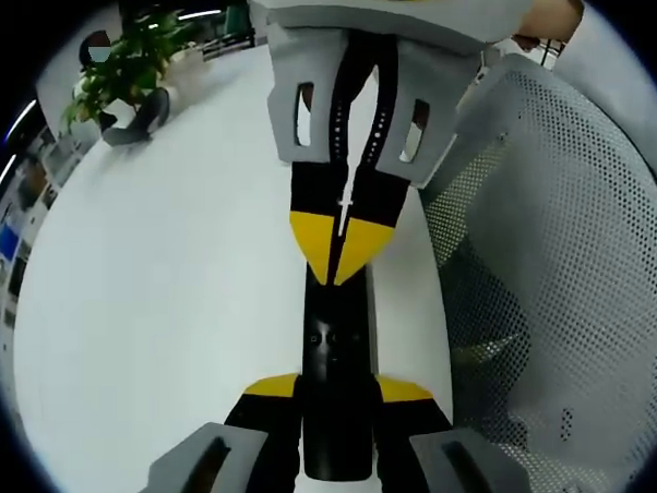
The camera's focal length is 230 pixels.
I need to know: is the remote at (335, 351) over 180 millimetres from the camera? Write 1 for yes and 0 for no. 0
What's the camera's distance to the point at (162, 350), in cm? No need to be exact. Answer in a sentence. From the lens, the point at (162, 350) is about 13 centimetres away.
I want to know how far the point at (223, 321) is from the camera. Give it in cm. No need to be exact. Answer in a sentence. The estimated depth of the point at (223, 321) from the camera is 14 centimetres.
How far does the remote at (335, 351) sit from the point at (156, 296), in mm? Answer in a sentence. The distance separating the point at (156, 296) and the remote at (335, 351) is roughly 155 millimetres.
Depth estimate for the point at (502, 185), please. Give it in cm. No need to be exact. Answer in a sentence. The estimated depth of the point at (502, 185) from the camera is 14 centimetres.
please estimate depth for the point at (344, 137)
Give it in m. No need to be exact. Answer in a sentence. Seen from the camera, the point at (344, 137) lies at a depth of 0.09 metres.
